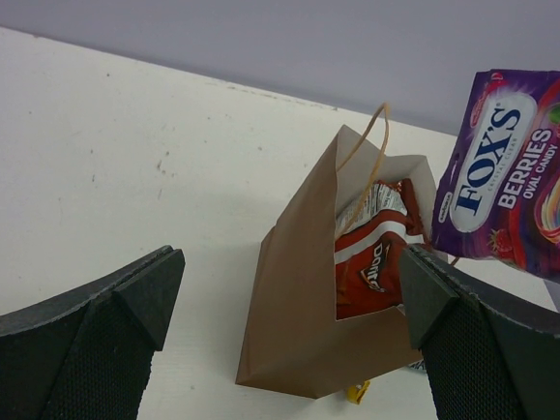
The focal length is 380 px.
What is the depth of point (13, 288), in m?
0.43
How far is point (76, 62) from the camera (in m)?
0.63
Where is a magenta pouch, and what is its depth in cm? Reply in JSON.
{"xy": [533, 197], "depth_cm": 22.7}
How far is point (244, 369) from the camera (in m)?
0.45
